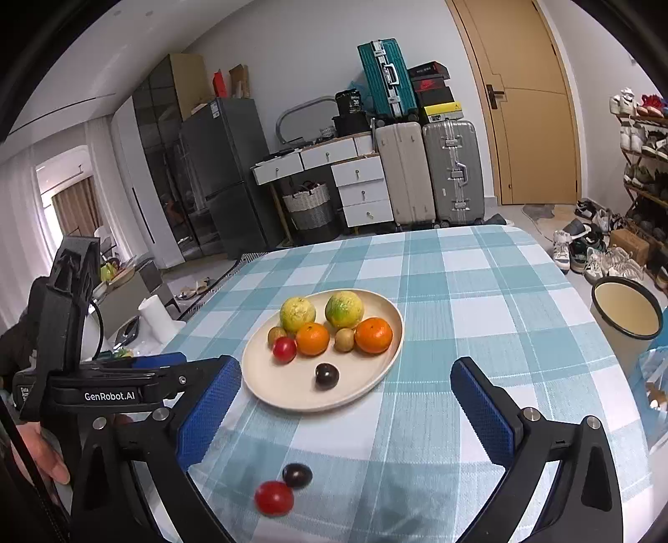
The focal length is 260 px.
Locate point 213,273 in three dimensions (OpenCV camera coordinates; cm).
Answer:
(-122.2, -13.8, 214.8)

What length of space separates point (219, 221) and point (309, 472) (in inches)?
94.63

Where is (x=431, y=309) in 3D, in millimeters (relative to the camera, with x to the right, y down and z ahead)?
(115, 28, 332)

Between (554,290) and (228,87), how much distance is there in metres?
2.80

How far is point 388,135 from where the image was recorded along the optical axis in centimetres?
144.9

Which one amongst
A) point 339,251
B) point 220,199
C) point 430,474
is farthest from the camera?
point 220,199

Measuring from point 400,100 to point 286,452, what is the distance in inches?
71.20

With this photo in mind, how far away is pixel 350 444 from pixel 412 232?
49.3 centimetres

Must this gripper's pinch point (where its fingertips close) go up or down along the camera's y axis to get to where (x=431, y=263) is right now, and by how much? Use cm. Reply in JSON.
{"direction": "up", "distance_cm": 8.2}

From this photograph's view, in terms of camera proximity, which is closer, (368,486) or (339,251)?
(368,486)

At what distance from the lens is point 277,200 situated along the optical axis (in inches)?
79.51

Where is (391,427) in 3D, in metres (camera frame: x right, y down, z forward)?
(0.040, 0.124, 0.204)

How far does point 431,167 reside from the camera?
150.5 centimetres

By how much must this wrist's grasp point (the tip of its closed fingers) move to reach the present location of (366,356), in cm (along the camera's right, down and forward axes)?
(2.2, 4.1, 15.5)

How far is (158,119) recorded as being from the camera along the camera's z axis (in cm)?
172.9

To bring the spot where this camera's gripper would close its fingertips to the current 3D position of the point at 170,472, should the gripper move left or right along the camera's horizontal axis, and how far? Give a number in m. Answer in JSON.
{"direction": "left", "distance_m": 0.045}

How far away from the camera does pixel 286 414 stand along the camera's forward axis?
24.0cm

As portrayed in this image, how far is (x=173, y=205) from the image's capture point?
7.600 ft

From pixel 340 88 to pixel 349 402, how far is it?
7.455ft

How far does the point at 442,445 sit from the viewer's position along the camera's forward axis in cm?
17.5

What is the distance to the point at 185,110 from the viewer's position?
1.61 m

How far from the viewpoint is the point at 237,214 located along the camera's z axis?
2.02 metres

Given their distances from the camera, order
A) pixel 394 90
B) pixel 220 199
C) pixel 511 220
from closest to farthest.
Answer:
pixel 394 90 < pixel 511 220 < pixel 220 199

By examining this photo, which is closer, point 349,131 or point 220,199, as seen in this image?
point 349,131

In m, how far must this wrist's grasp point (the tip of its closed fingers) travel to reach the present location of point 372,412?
0.13

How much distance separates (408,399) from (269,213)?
2.15m

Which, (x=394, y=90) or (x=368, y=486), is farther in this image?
(x=394, y=90)
